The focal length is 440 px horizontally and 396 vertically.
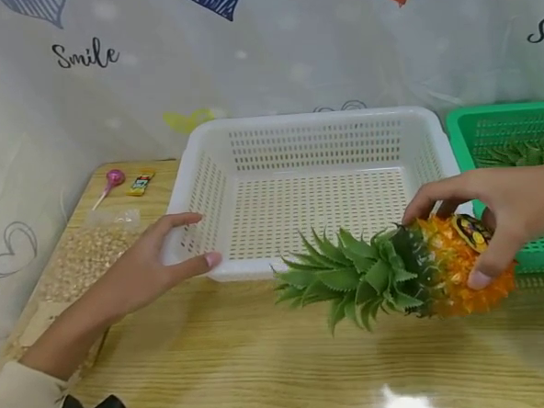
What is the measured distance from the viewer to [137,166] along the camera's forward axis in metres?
0.74

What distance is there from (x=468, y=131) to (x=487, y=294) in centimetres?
30.8

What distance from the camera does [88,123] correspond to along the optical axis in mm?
672

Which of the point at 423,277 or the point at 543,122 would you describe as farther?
the point at 543,122

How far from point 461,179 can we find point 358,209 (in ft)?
0.92

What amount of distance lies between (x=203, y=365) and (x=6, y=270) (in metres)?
0.28

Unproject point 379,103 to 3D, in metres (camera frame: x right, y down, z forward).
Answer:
(0.155, -0.160, 0.602)

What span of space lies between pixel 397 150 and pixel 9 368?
1.680 ft

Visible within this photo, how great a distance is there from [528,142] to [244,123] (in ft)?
1.30

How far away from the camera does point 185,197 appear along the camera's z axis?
56.4cm

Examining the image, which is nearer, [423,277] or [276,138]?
[423,277]

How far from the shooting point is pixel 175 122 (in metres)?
0.67

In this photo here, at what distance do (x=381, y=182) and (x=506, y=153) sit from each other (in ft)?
0.58

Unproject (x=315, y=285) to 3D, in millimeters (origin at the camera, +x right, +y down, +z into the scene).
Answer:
(33, 67, 336)

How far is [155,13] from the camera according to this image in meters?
0.51

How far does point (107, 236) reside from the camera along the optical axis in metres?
0.62

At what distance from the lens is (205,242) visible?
1.886 ft

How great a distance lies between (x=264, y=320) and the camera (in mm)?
550

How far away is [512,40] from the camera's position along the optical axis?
0.49m

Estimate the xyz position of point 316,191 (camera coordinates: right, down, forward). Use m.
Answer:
(0.067, -0.021, 0.649)
